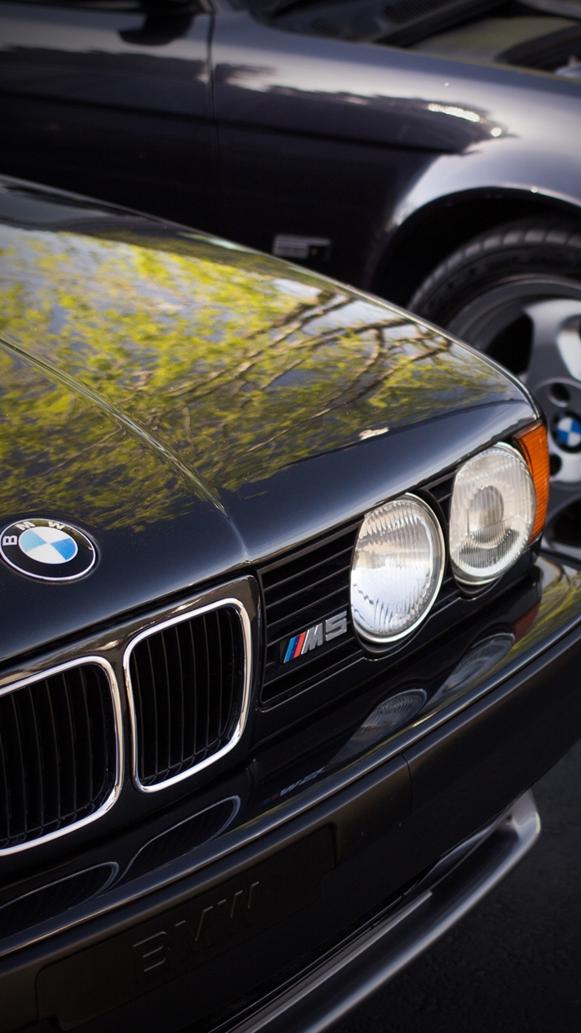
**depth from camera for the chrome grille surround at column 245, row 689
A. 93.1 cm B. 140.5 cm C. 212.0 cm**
B. 140.5 cm

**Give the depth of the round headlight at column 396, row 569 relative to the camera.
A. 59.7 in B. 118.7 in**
A. 59.7 in

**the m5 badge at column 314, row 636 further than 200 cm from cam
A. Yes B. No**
B. No

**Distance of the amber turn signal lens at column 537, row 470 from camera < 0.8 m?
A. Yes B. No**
B. No

